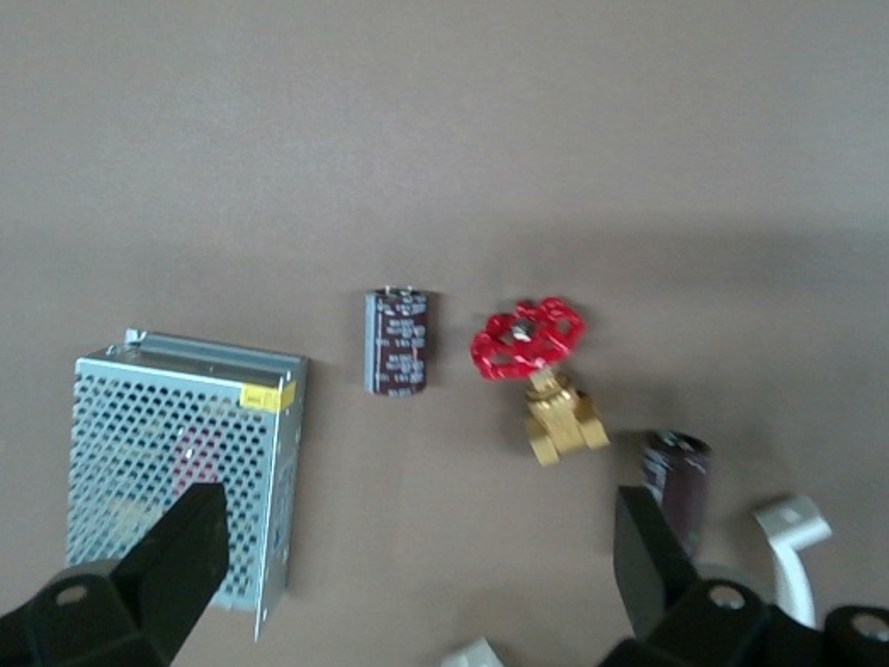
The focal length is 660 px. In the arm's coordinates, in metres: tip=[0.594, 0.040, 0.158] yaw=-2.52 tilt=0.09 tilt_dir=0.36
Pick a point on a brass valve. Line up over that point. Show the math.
Brass valve: at (566, 419)
Spot straight below the gripper: (470, 376)
Error right in the picture ≈ 0.045 m
Error up in the picture ≈ -0.014 m
Picture right, in the arm's axes = (cos(yaw), sin(yaw)) = (cos(-2.52), sin(-2.52)) = (-0.813, -0.582)
Picture up, in the arm's axes = (-sin(yaw), cos(yaw)) = (0.582, -0.813)
Move = error right × picture right + error up × picture up = 0.045 × (-0.813, -0.582) + (-0.014) × (0.582, -0.813) = (-0.045, -0.015) m
Target = tip + move = (0.594, 0.040) + (-0.045, -0.015) = (0.549, 0.025) m
Length of the move = √((-0.045)² + (-0.015)²) = 0.047 m
Lined up already (within 0.02 m)? 0.047 ≥ 0.02, so no
